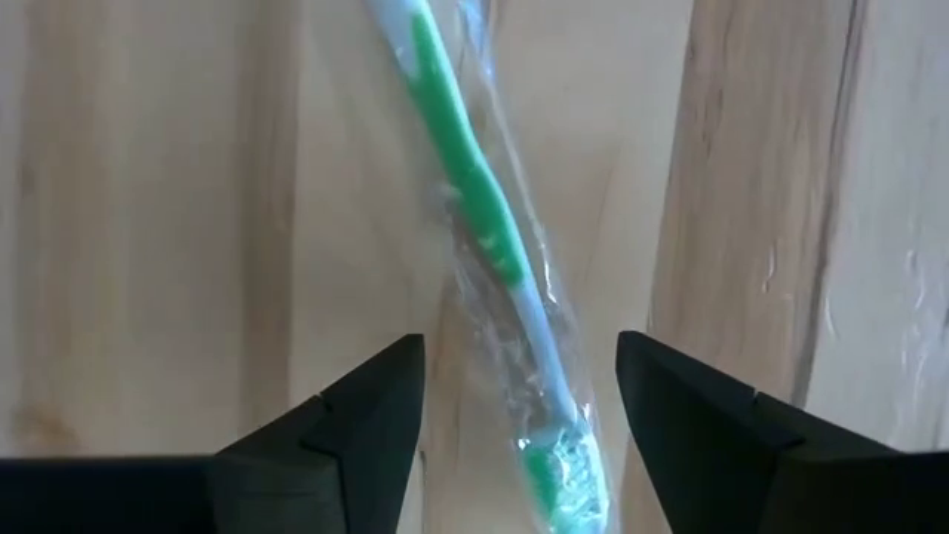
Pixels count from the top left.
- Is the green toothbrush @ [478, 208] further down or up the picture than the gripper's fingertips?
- Up.
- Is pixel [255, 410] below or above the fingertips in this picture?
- Below.
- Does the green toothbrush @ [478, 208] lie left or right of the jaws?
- Left.
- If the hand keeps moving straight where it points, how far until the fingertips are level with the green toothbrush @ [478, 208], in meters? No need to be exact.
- 0.01 meters.
